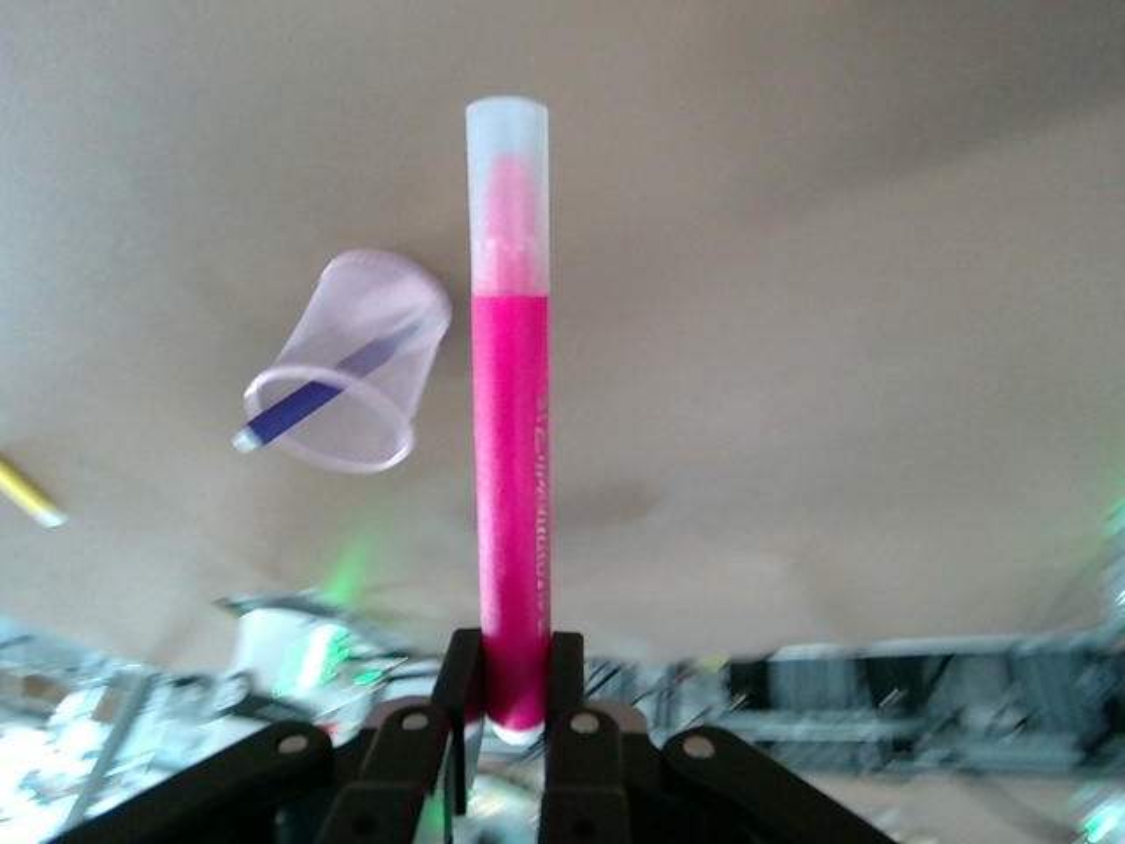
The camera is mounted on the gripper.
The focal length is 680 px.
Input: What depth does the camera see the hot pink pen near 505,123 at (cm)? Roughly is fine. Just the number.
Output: 12
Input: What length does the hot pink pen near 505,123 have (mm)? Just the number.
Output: 127
